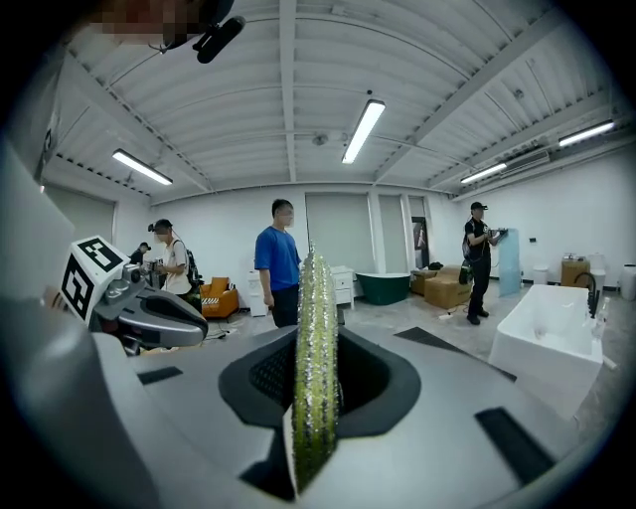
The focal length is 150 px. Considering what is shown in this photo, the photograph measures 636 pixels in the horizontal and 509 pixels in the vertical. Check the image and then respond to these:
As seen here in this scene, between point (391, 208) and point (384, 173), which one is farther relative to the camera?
point (391, 208)

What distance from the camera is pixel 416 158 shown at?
8.048 ft

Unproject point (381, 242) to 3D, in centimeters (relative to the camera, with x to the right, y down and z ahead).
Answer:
(144.6, -27.5, 350.1)

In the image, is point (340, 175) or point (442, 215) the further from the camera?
point (442, 215)

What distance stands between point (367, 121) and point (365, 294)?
118.93 inches

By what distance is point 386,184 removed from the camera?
3.35m

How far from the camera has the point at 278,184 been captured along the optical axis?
3.03 m

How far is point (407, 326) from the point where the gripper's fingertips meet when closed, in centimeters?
243.3

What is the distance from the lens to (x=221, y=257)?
2.98 metres

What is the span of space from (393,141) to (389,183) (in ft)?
5.19

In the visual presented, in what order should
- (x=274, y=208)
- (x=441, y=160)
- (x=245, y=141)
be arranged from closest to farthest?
1. (x=274, y=208)
2. (x=245, y=141)
3. (x=441, y=160)

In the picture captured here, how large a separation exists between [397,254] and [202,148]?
4644 millimetres

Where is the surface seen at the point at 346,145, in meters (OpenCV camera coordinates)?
(0.417, -1.800, 2.190)

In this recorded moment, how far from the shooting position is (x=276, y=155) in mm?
2315

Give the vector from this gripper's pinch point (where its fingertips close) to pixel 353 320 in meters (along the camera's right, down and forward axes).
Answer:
(0.539, 1.067, 2.257)

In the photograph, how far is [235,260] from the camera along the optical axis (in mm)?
3022

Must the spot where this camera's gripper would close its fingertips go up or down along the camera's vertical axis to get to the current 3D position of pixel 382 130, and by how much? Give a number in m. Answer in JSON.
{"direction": "up", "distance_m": 1.901}

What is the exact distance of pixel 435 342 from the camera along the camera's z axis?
476mm

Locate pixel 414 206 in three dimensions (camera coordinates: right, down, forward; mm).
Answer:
(2667, -1345, 3802)

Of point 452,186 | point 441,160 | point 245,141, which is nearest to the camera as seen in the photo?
point 245,141

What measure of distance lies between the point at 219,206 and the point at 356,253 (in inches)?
133.51

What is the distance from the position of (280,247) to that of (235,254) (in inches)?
88.95

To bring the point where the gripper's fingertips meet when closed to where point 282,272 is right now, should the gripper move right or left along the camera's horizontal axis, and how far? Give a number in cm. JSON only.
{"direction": "left", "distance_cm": 34.5}

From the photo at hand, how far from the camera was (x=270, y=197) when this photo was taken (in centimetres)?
314.4

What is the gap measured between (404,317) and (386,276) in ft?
3.12

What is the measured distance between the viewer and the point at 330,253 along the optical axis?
11.281ft

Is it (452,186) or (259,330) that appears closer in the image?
(259,330)
